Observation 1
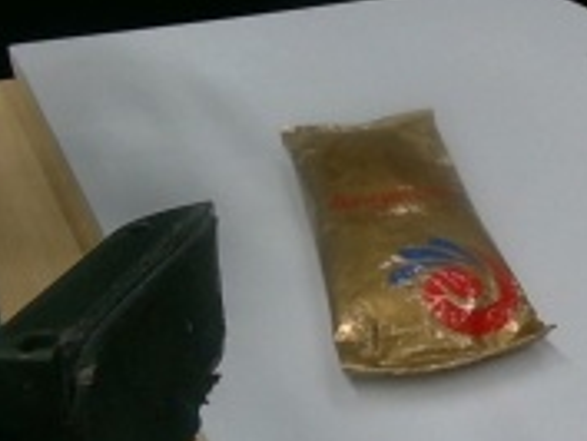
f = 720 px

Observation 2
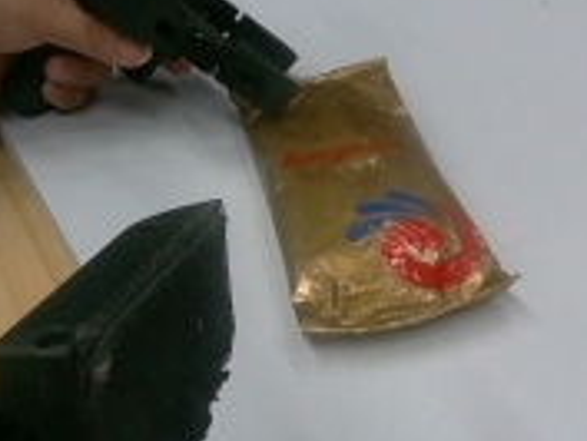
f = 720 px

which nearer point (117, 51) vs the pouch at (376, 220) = The pouch at (376, 220)
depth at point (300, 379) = 11.3 in
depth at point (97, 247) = 13.6 in
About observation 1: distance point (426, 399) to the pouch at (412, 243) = 3.1 in
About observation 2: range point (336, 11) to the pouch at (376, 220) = 11.0 in
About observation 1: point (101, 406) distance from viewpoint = 2.8 in
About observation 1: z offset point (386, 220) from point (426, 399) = 2.4 in
